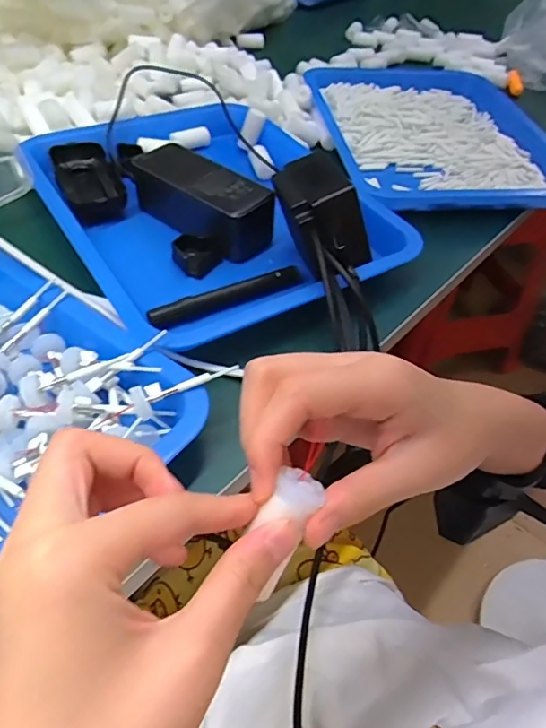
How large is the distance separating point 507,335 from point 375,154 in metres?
0.904

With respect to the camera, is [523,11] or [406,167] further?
[523,11]

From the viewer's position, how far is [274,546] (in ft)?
0.609

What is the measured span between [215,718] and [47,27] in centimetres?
76.3

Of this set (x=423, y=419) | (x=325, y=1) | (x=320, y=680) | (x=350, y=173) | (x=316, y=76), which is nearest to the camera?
(x=423, y=419)

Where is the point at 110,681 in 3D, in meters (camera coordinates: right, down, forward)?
(-0.041, 0.080, 0.137)

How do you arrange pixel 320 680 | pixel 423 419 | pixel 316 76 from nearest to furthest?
pixel 423 419
pixel 320 680
pixel 316 76

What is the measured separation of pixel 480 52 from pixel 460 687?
89.2 centimetres

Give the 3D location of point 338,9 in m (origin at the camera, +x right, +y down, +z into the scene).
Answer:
(0.127, -0.688, 1.028)

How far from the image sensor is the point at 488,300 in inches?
57.27

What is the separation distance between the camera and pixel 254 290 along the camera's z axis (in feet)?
1.398

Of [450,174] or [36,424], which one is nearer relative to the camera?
[36,424]

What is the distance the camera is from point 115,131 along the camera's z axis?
546mm

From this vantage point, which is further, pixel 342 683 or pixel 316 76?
pixel 316 76

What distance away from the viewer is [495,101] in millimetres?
699

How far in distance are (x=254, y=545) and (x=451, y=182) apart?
51.1cm

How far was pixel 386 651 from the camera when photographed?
1.297 ft

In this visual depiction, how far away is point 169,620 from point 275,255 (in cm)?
35.5

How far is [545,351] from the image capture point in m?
1.491

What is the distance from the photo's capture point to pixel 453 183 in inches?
22.61

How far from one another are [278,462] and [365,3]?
3.927 feet

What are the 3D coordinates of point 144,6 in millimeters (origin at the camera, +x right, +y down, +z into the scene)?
(-159, -443, 663)

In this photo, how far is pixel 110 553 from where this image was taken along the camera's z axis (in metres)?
0.155
